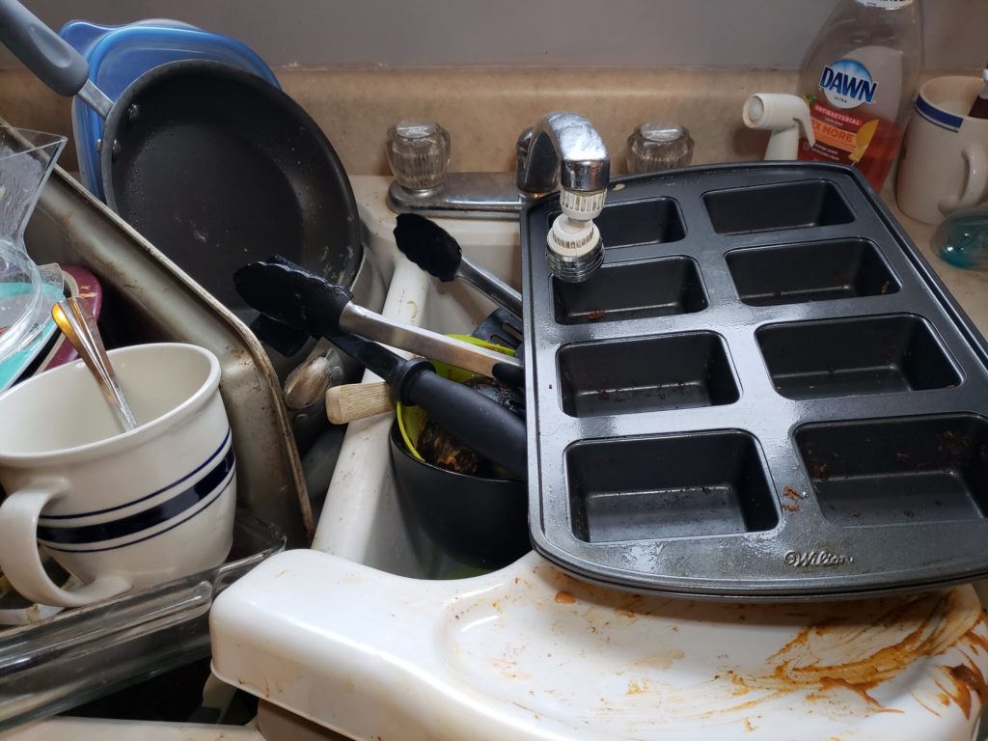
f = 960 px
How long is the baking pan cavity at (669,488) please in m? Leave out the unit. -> 0.105
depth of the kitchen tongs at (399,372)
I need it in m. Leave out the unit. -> 0.557
